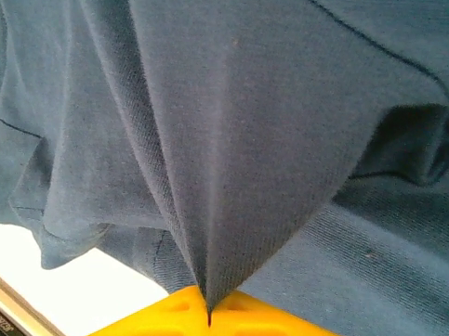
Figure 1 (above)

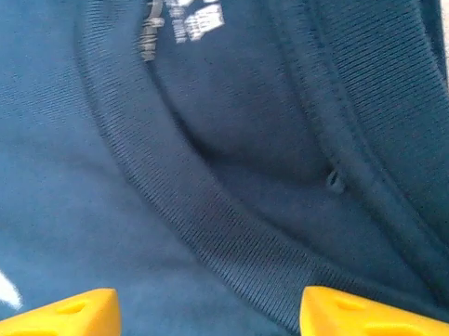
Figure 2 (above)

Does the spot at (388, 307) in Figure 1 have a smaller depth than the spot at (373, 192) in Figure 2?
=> Nope.
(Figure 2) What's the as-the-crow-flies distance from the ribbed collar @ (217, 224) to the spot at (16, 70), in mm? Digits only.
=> 87
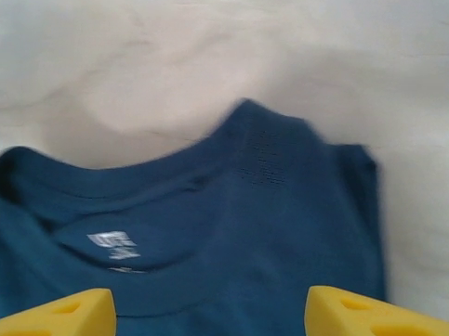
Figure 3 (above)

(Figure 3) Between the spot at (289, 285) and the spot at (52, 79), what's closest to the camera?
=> spot at (289, 285)
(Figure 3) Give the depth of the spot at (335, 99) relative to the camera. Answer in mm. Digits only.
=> 182
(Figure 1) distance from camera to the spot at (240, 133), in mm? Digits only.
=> 97
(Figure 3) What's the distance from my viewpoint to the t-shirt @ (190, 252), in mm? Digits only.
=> 188
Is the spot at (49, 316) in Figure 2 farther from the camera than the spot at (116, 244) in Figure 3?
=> Nope.
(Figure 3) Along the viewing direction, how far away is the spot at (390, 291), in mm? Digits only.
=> 170
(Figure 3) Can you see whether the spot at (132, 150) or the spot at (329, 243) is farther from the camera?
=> spot at (132, 150)
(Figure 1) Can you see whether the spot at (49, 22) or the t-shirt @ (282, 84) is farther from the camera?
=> spot at (49, 22)
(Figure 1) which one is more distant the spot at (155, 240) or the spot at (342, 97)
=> spot at (155, 240)
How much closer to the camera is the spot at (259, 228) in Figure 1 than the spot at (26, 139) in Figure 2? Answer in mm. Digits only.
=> 28
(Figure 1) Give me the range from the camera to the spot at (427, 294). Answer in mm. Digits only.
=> 109
